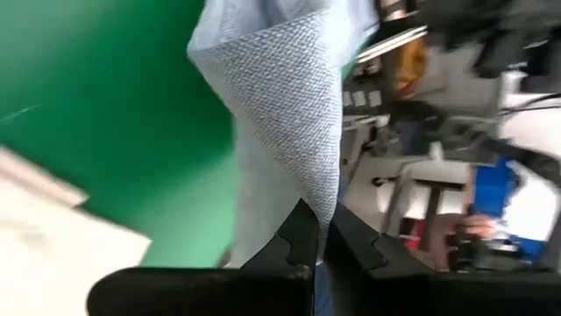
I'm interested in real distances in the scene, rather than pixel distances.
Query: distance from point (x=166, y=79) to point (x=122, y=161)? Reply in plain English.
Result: roughly 8.4 cm
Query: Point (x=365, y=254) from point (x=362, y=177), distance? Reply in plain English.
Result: 307.1 cm or so.
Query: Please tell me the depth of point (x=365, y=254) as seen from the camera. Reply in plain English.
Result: The depth is 6.3 cm.
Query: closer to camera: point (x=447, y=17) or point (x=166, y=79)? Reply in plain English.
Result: Point (x=166, y=79), I think.
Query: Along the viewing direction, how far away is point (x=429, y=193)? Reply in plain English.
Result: It's roughly 296.9 cm from the lens.
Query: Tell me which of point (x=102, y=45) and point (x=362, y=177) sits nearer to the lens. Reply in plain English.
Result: Point (x=102, y=45) is nearer the lens.
